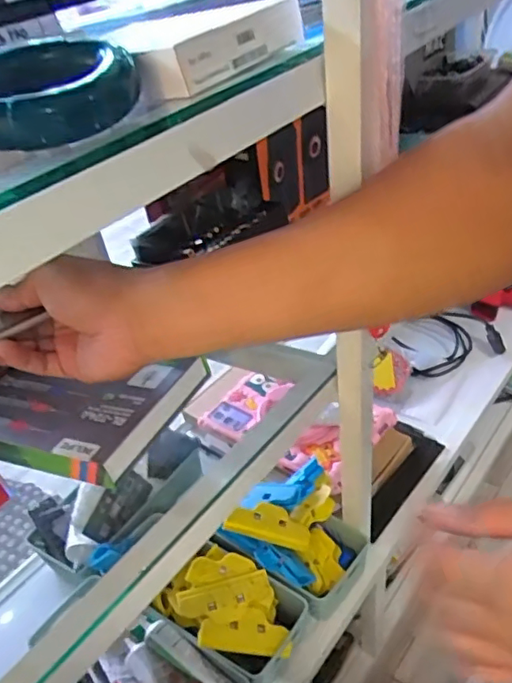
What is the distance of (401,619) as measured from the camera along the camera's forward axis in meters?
0.886

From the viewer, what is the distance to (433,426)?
86.5 centimetres

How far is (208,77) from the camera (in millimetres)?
327

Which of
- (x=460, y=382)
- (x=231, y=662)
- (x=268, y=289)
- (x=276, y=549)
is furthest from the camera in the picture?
(x=460, y=382)

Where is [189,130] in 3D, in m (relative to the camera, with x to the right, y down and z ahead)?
(-0.032, -0.102, 0.310)

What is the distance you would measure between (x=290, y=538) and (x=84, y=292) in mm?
381

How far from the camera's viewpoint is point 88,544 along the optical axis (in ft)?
2.205

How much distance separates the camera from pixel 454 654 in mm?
841

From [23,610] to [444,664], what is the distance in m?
0.641

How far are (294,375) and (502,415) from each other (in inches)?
33.38

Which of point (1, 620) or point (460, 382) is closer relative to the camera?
point (1, 620)

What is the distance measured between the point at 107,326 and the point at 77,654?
210 millimetres

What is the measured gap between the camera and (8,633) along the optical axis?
66.8cm

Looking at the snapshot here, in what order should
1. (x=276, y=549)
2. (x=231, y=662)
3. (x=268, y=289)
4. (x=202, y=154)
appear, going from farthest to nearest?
(x=276, y=549)
(x=231, y=662)
(x=268, y=289)
(x=202, y=154)

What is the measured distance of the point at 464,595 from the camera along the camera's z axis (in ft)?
0.874

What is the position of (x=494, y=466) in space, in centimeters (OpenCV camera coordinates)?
(50.0, 26.2, 112.9)

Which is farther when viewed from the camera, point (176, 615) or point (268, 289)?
point (176, 615)

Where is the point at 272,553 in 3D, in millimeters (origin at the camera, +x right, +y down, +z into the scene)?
(19, 246, 628)

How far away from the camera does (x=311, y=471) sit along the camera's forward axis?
70.4 centimetres

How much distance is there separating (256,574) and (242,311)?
360mm

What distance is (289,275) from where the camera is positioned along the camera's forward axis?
350 mm

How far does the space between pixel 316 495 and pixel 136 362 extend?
37.3cm

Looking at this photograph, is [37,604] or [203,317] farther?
[37,604]
